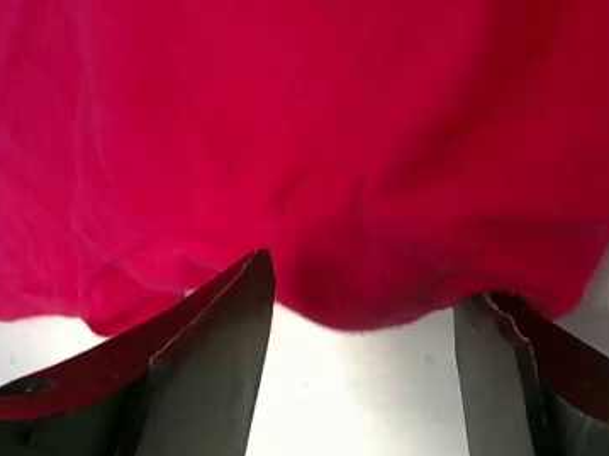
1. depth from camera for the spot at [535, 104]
11.3cm.
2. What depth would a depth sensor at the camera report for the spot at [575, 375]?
7.9cm.
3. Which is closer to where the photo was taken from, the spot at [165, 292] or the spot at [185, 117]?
The spot at [185, 117].
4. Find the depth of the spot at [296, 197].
16.1cm.
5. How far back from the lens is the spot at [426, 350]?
16.3cm.
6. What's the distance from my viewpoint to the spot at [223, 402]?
10.9cm.
